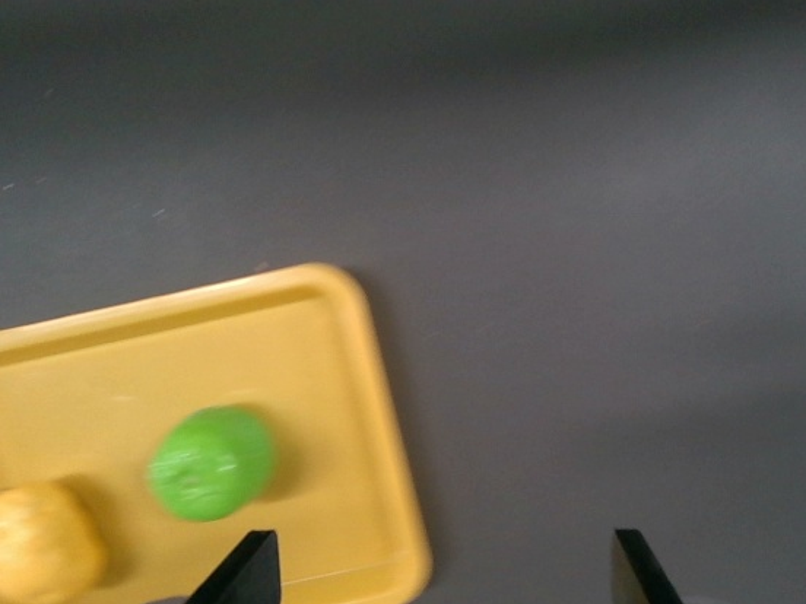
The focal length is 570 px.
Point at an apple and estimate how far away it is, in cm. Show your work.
Position in the image: (212, 463)
Opposite edges: (183, 420), (241, 505)
Span in the image = sqrt((241 - 183)**2 + (505 - 420)**2) = 103 px
Actual span ~ 6.9 cm
Depth = focal length * actual span / span in the image = 570 * 6.9 / 103 = 38.2 cm
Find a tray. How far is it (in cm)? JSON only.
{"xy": [177, 350], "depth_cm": 41.3}
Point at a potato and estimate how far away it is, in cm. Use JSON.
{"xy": [44, 543], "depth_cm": 37.5}
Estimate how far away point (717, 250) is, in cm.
42.6
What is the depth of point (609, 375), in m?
0.433
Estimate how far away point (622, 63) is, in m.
0.404
